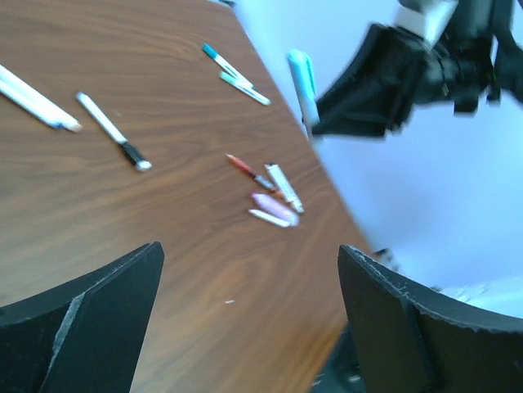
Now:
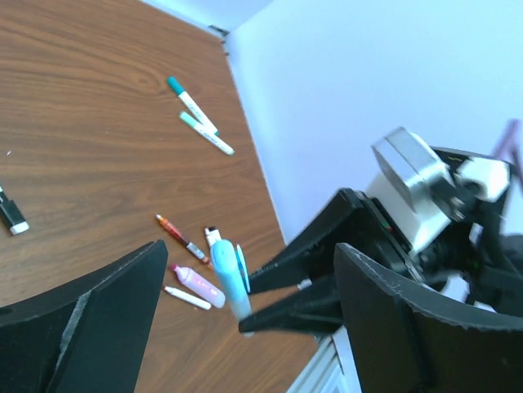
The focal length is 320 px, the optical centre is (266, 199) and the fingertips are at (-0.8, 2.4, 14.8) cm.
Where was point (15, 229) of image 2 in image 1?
[140, 166]
